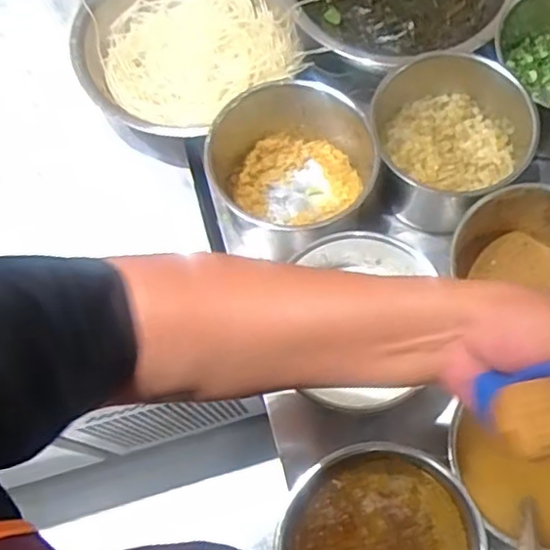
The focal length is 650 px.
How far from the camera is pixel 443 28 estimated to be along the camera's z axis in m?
0.813

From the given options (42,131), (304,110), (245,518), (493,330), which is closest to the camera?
(493,330)

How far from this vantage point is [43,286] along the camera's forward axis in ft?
1.195

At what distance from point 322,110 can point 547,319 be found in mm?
479

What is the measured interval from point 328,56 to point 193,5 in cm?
20.1

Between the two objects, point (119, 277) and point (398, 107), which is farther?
point (398, 107)

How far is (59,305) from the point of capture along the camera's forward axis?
1.203ft

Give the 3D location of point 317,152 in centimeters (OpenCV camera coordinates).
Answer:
(5.3, -14.4, 78.1)

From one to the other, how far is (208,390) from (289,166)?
0.438 metres

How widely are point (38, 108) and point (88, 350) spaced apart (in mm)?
563

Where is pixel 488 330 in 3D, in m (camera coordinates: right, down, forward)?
(0.113, 0.029, 0.328)

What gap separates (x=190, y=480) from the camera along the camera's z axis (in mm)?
1443

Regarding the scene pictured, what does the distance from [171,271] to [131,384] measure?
0.070 metres

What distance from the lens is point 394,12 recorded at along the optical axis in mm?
820

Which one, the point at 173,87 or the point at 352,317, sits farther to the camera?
the point at 173,87

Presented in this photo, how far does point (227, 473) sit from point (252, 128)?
36.06 inches

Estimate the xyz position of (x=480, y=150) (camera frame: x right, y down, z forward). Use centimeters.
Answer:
(24.0, -14.4, 73.9)

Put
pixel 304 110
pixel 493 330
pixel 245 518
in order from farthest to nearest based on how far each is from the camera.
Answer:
pixel 245 518, pixel 304 110, pixel 493 330

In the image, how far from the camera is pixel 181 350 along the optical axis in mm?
382

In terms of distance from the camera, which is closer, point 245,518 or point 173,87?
point 173,87

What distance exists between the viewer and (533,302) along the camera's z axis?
0.316m

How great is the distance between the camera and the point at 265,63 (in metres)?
0.765

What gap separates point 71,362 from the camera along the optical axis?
1.208 ft
